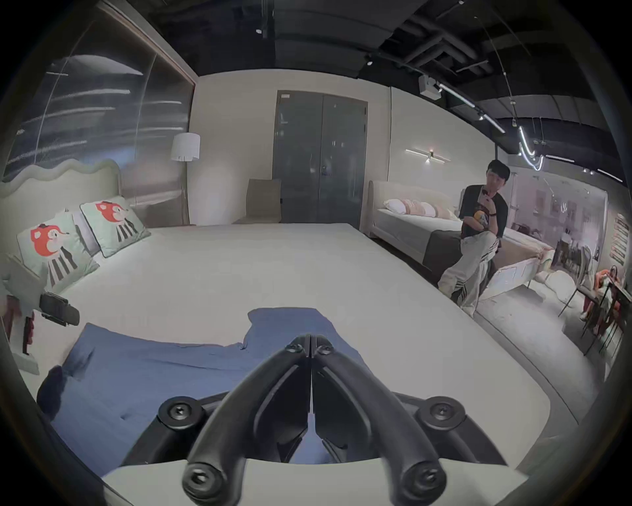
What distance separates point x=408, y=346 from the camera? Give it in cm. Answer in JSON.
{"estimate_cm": 31.8}
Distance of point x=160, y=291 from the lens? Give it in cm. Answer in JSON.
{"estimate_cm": 41.5}
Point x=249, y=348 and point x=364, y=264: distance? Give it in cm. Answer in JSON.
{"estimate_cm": 52.2}
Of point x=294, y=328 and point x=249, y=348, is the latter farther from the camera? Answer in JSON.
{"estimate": false}
